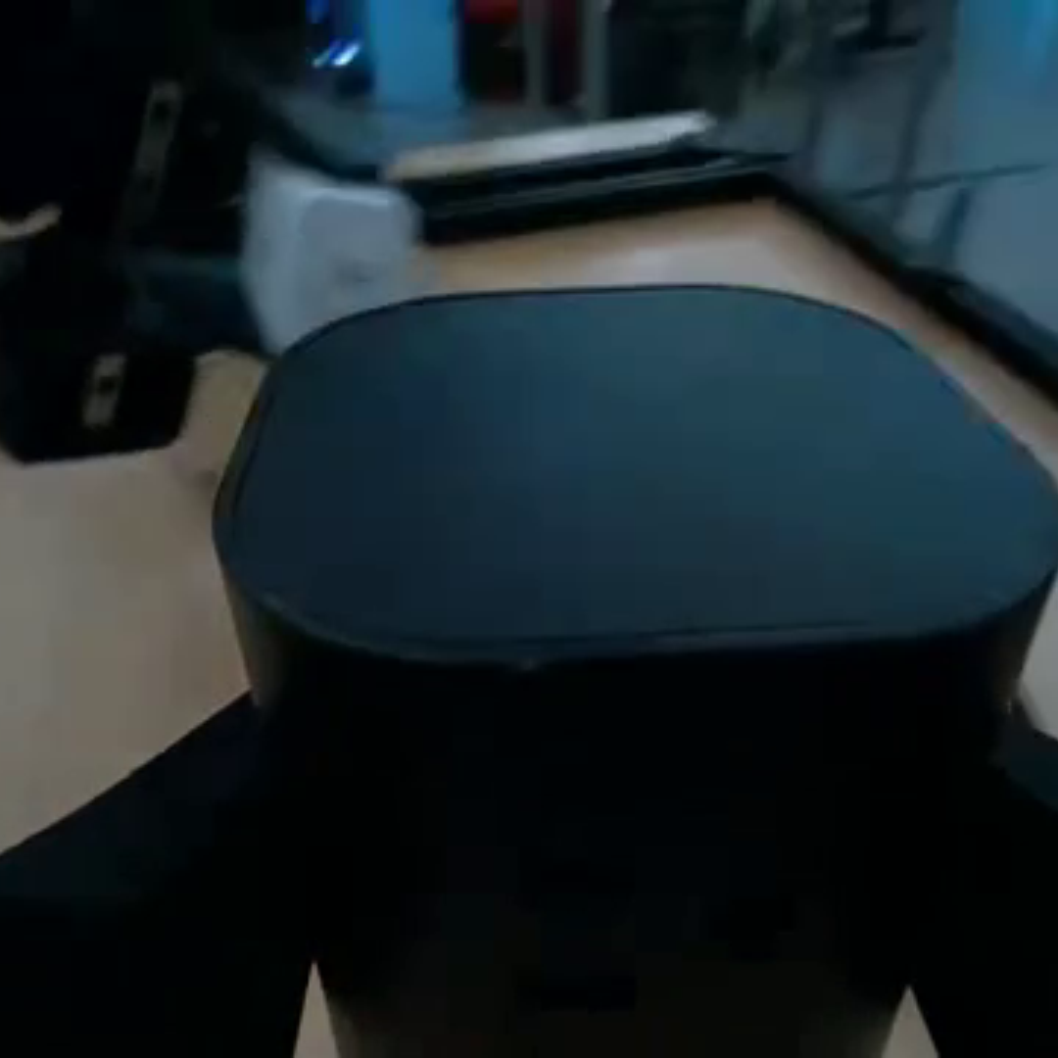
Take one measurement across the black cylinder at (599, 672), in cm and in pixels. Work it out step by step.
Real size ≈ 5.3 cm
Endpoints: (252, 674), (1019, 670)
Apparent size = √((1019 − 252)² + (674 − 670)²) = 767 px
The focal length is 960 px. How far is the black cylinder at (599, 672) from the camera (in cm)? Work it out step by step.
Distance = focal length × real size ÷ apparent size = 960 × 5.3 ÷ 767 = 6.6 cm
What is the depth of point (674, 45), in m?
2.937
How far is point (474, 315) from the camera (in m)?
0.088
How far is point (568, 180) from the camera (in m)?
0.629
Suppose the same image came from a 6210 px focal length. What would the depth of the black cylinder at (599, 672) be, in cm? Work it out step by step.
Distance = focal length × real size ÷ apparent size = 6210 × 5.3 ÷ 767 = 42.9 cm
